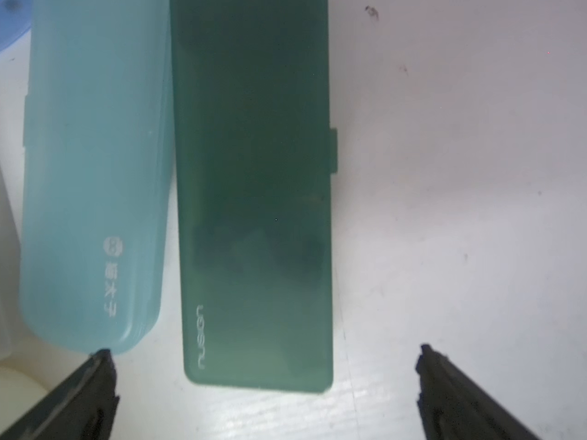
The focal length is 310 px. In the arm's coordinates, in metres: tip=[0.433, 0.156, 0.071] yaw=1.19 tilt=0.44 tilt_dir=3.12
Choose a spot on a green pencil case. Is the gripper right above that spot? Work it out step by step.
Green pencil case: pixel (254, 186)
Where the gripper would land: (274, 314)
Gap right in the image ≈ -0.009 m
Gap up in the image ≈ 0.051 m
Image right, in the arm's axes = (cos(yaw), sin(yaw)) = (cos(1.19), sin(1.19)) = (0.372, 0.928)
Image up, in the arm's axes = (-sin(yaw), cos(yaw)) = (-0.928, 0.372)
Move = gap right × image right + gap up × image up = -0.009 × (0.372, 0.928) + 0.051 × (-0.928, 0.372) = (-0.051, 0.011) m
Goal = tip + move = (0.433, 0.156) + (-0.051, 0.011) = (0.382, 0.167) m
Length of the move = √((-0.051)² + 0.011²) = 0.052 m
Lined up (within 0.02 m)? 0.052 ≥ 0.02, so no
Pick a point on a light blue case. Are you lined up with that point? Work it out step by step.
Light blue case: pixel (96, 132)
Where the gripper would land: (274, 314)
Gap right in the image ≈ -0.090 m
Gap up in the image ≈ 0.075 m
Image right, in the arm's axes = (cos(yaw), sin(yaw)) = (cos(1.19), sin(1.19)) = (0.372, 0.928)
Image up, in the arm's axes = (-sin(yaw), cos(yaw)) = (-0.928, 0.372)
Move = gap right × image right + gap up × image up = -0.090 × (0.372, 0.928) + 0.075 × (-0.928, 0.372) = (-0.103, -0.056) m
Goal = tip + move = (0.433, 0.156) + (-0.103, -0.056) = (0.330, 0.100) m
Length of the move = √((-0.103)² + (-0.056)²) = 0.117 m
Lined up (within 0.02 m)? 0.117 ≥ 0.02, so no
